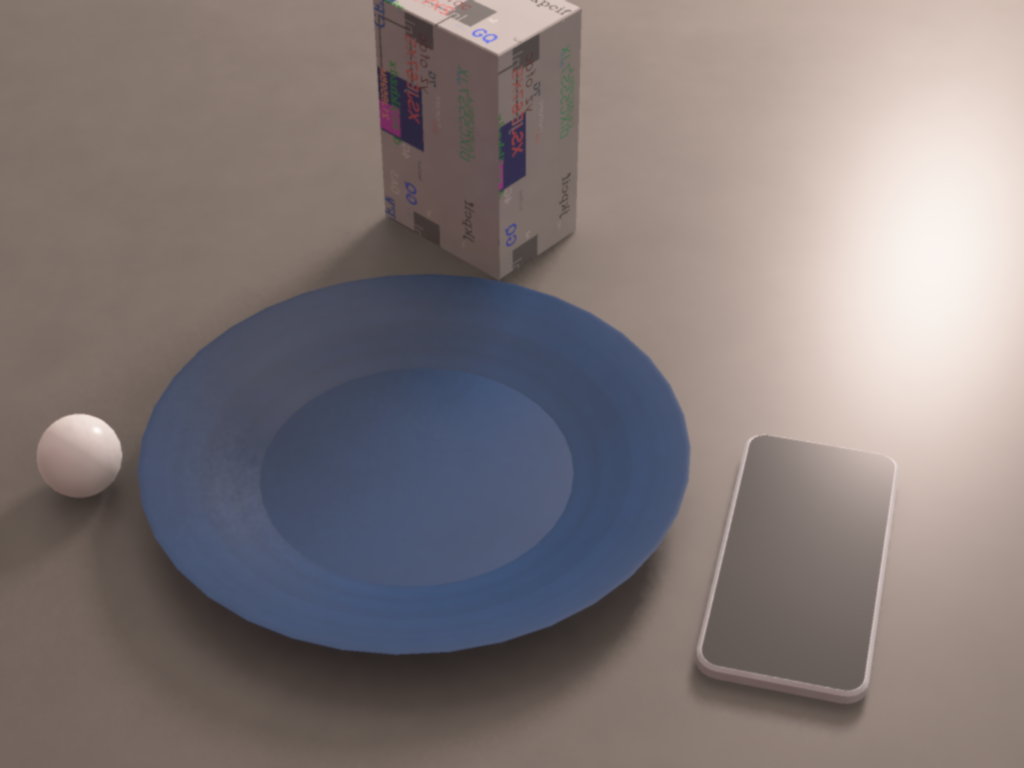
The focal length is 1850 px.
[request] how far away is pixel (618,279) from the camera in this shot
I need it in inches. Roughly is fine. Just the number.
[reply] 40
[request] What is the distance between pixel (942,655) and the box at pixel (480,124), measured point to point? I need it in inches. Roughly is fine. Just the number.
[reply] 14
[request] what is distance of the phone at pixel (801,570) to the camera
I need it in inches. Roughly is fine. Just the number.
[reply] 33
